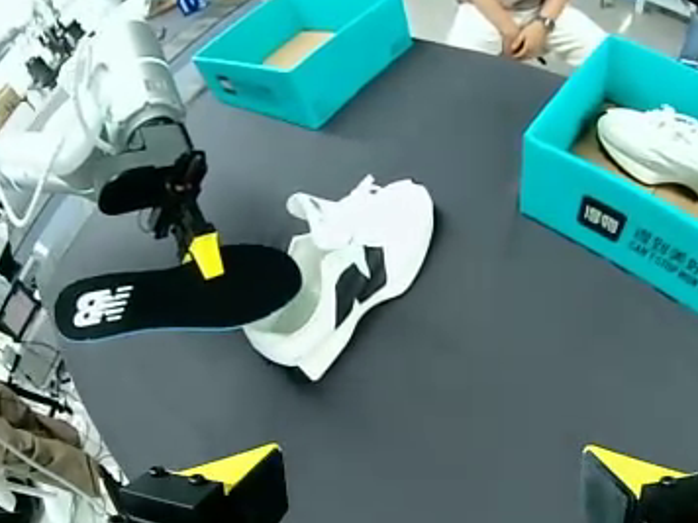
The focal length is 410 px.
Question: How far off is pixel column 93, row 298 from whoever took this picture, in centimeters?
Answer: 31.5 cm

Question: Which lies at a shorter distance from the camera: pixel column 330, row 241 or pixel column 338, row 102?
Answer: pixel column 330, row 241

Question: I need to know which of pixel column 451, row 40 and pixel column 355, row 402 is farther from the camera.
Answer: pixel column 451, row 40

Question: i need the depth for pixel column 465, row 30
Measure in centimeters.
Answer: 122.0 cm

